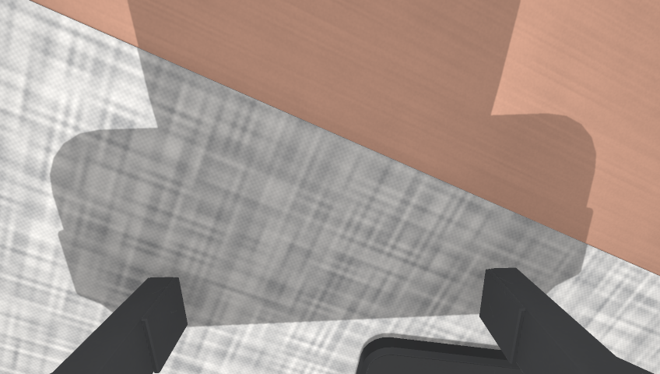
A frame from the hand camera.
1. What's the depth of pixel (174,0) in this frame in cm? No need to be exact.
9 centimetres
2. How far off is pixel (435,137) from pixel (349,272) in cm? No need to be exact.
6 centimetres
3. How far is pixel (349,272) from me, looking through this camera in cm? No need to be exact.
12 centimetres
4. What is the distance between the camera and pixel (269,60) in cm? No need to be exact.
10 centimetres
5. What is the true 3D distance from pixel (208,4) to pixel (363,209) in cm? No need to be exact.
8 centimetres
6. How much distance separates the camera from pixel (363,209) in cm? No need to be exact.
11 centimetres
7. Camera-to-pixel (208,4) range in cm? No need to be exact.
9 centimetres
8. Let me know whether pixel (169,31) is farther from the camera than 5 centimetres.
Yes
